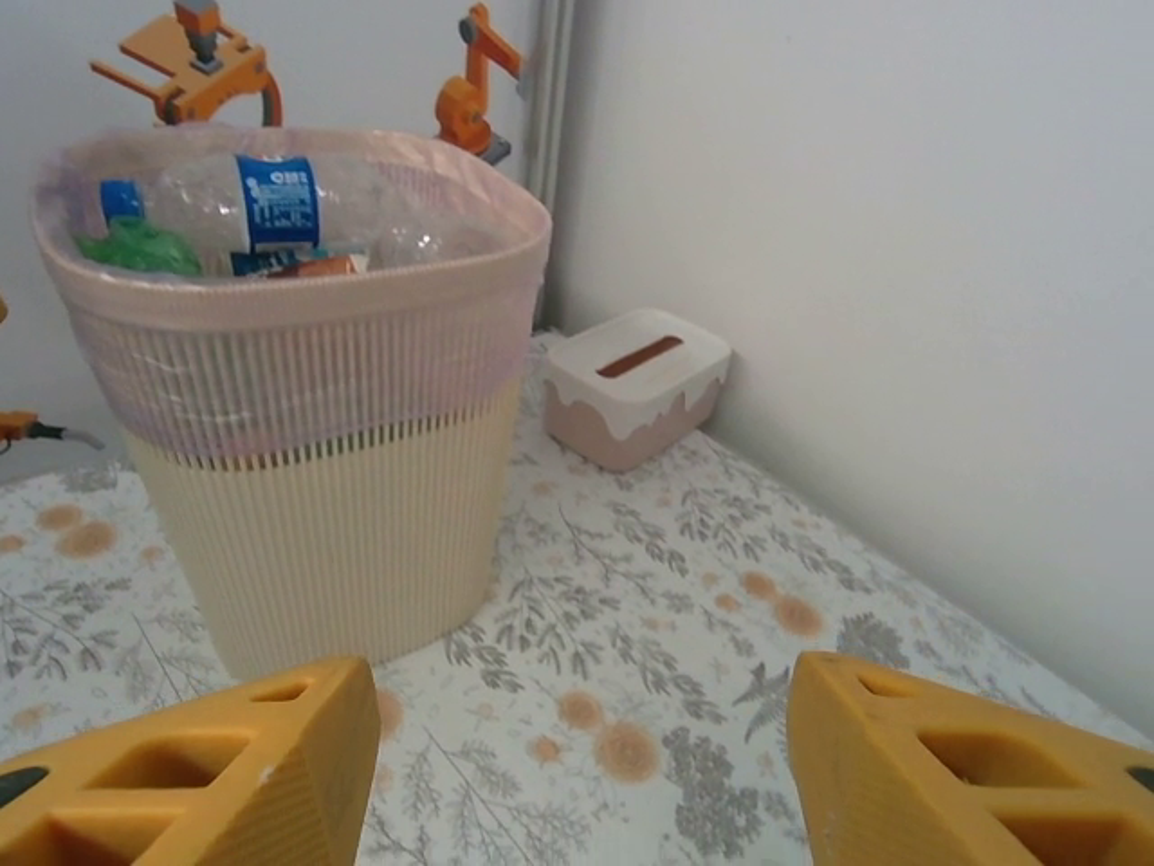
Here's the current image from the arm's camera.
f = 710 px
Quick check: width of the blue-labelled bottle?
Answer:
54 millimeters.
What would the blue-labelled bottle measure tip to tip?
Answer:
181 millimeters.
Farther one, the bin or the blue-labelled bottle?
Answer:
The blue-labelled bottle.
